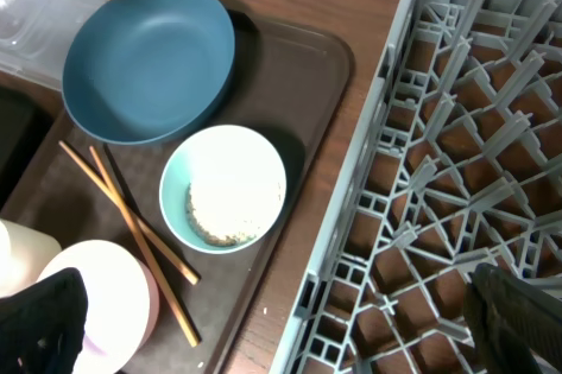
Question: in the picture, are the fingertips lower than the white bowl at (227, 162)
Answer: Yes.

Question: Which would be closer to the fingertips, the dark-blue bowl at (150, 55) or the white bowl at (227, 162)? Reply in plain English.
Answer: The jaws are nearer to one of the dark-blue bowl at (150, 55) and the white bowl at (227, 162), namely the white bowl.

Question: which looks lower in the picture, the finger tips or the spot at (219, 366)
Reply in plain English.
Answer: In the picture, the spot at (219, 366) appears lower than the finger tips.

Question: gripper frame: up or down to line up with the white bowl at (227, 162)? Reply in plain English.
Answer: In the gripper's frame, pointing straight at the white bowl at (227, 162) requires the gripper to move down.

